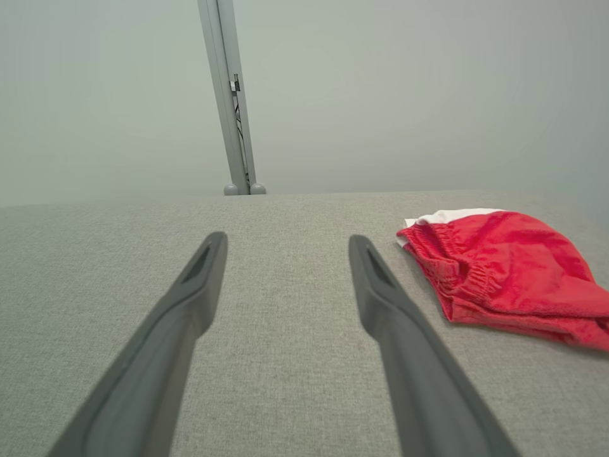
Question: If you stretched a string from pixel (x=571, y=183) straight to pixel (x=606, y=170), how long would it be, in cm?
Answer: around 7.3 cm

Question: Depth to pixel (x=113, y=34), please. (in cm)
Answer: around 59.3 cm

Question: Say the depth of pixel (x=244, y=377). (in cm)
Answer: around 22.5 cm

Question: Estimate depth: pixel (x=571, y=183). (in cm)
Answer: around 71.7 cm

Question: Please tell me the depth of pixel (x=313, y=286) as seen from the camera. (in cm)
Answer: around 29.5 cm

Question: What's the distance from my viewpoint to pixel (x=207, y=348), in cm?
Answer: around 24.3 cm

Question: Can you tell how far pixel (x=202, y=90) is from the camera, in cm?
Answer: around 65.1 cm

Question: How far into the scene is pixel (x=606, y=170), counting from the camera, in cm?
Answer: around 69.2 cm

